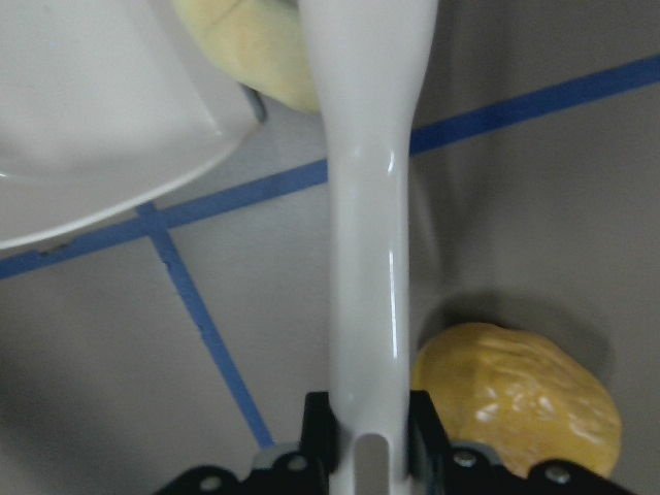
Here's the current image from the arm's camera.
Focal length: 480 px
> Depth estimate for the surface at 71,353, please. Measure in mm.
about 253 millimetres
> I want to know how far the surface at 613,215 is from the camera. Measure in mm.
about 199 millimetres
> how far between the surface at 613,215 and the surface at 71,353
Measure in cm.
about 27.2 centimetres
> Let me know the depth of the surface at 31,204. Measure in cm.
about 20.3 centimetres
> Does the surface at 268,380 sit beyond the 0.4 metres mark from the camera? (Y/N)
N
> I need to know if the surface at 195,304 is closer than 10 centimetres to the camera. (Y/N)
N
